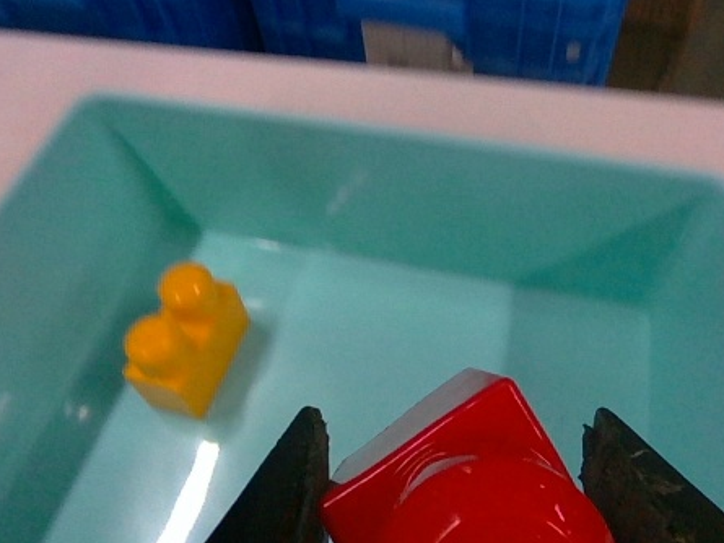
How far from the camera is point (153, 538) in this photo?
11.88 inches

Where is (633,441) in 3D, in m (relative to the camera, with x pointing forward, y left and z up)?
(0.086, -0.036, -0.023)

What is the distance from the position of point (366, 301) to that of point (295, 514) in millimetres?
289

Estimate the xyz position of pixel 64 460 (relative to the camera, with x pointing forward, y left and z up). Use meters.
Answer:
(0.327, 0.146, -0.093)

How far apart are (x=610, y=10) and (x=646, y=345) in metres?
0.260

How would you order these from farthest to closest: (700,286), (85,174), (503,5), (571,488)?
(503,5)
(85,174)
(700,286)
(571,488)

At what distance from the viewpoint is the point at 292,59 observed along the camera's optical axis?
0.598m

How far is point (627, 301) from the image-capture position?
34.3 centimetres

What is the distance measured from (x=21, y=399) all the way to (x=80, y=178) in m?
0.111

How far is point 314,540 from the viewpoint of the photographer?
0.087 meters

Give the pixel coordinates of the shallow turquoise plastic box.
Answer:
(28, 290)

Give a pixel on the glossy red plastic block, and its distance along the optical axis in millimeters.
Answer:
(474, 534), 68 millimeters

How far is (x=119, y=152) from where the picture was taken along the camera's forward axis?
353 mm

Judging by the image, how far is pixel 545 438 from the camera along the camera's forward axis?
0.089 meters

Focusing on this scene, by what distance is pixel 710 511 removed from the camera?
75mm

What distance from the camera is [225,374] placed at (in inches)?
13.47

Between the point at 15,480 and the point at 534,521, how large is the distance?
323 mm

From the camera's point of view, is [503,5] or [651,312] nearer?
[651,312]

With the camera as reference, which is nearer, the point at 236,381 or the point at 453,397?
the point at 453,397
